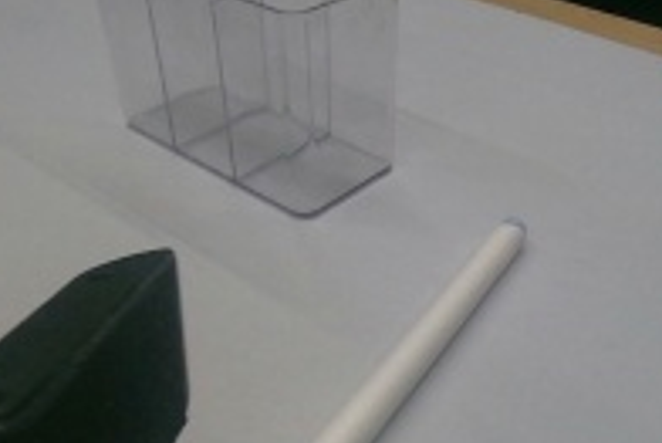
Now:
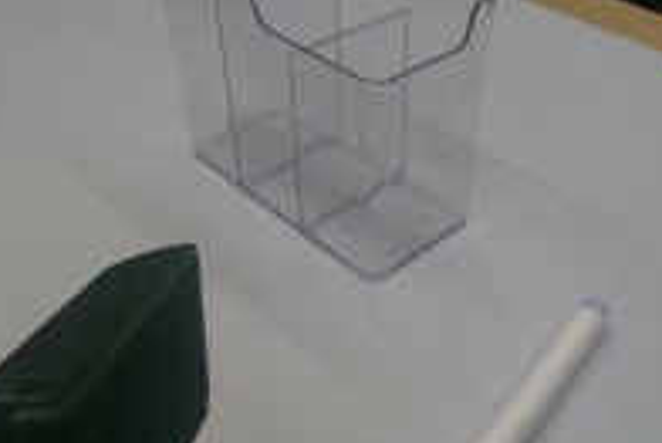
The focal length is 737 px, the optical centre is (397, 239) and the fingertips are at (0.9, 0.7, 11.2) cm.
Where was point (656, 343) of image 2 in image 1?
[574, 253]
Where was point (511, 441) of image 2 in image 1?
[439, 333]
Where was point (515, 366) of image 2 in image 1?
[442, 279]
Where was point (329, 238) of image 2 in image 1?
[261, 186]
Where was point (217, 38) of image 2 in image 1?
[146, 8]
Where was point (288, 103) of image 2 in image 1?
[218, 77]
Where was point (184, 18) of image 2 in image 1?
out of view
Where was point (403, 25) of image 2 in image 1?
out of view
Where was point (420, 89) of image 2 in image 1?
[338, 27]
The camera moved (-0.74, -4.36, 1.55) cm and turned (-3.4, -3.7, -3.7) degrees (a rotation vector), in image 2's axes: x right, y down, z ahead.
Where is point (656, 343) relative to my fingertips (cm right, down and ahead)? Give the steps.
Match in image 1: (574, 253)
Lens distortion: small
Without the rotation = (574, 253) rotated by (3.4, 3.7, 3.7) degrees = (625, 222)
Shift in y = 222 - 343 = -121 px
Pixels from centre = 222 - 239 = -17 px
Depth = (focal length * move down - pixels from centre * move ahead) / shift = (737 * (-4.36) - (-17) * 1.55) / (-121) = (-3213.32 - (-26.35)) / (-121) = -3186.97 / (-121) = 26.3 cm
Right of the camera = (x - centre x) * depth / focal length = (656 - 397) * 26.3 / 737 = 9.2 cm
Down from the camera = (y - centre y) * depth / focal length = (343 - 239) * 26.3 / 737 = 3.7 cm
From the fingertips = (right, down, depth) - fingertips = (9.2, 3.7, 26.3) - (0.9, 0.7, 11.2) = (8.3, 3.0, 15.1) cm
If I closed now, would that point be between the fingertips? no
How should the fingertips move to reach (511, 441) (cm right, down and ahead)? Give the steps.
Match in image 1: (439, 333)
Lens distortion: small
Without the rotation = (439, 333) rotated by (3.4, 3.7, 3.7) degrees = (482, 293)
Shift in y = 293 - 441 = -148 px
Pixels from centre = 293 - 239 = 54 px
Depth = (focal length * move down - pixels from centre * move ahead) / shift = (737 * (-4.36) - 54 * 1.55) / (-148) = (-3213.32 - 83.7) / (-148) = -3297.02 / (-148) = 22.3 cm
Right of the camera = (x - centre x) * depth / focal length = (511 - 397) * 22.3 / 737 = 3.4 cm
Down from the camera = (y - centre y) * depth / focal length = (441 - 239) * 22.3 / 737 = 6.1 cm
From the fingertips = (right, down, depth) - fingertips = (3.4, 6.1, 22.3) - (0.9, 0.7, 11.2) = (2.5, 5.4, 11.1) cm
If I closed now, would that point be between the fingertips? no
